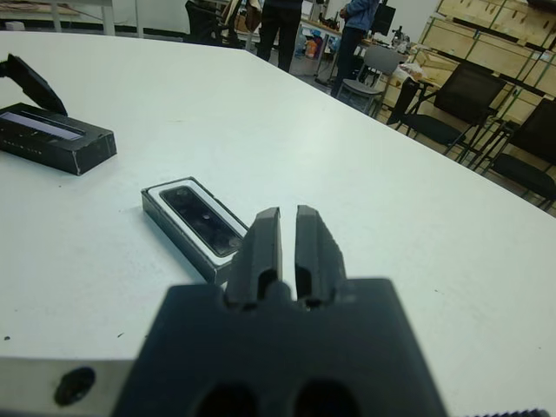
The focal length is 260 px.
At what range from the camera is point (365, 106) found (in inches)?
96.54

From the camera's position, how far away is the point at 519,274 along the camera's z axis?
0.306 m

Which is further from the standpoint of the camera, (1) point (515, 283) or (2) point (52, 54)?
(2) point (52, 54)

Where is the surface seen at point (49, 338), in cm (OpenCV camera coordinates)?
(-13.2, 6.4, 14.0)

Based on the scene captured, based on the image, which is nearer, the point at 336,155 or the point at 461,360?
the point at 461,360

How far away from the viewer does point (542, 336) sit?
9.42 inches

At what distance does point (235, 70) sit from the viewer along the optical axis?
65.7 cm

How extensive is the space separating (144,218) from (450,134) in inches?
99.35

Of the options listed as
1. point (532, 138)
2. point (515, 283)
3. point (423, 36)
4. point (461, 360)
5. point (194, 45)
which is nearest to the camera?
point (461, 360)

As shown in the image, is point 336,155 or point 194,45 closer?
point 336,155

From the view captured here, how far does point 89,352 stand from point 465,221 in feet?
1.421

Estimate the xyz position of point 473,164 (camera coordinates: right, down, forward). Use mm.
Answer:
(1666, -522, 2296)

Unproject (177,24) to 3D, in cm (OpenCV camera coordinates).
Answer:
(-139.7, -253.8, 326.4)

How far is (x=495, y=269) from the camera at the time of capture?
299mm

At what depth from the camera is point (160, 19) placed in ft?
10.349

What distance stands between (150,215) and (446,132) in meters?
2.529

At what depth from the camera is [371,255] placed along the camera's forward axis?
0.863 feet

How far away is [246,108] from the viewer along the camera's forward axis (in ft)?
1.569

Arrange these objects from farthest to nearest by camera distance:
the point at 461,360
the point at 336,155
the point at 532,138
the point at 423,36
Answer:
the point at 423,36
the point at 532,138
the point at 336,155
the point at 461,360

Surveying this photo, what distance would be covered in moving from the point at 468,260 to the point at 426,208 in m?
0.094

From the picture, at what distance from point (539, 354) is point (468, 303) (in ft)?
0.229

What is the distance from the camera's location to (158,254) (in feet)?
0.655

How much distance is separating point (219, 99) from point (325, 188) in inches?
11.55
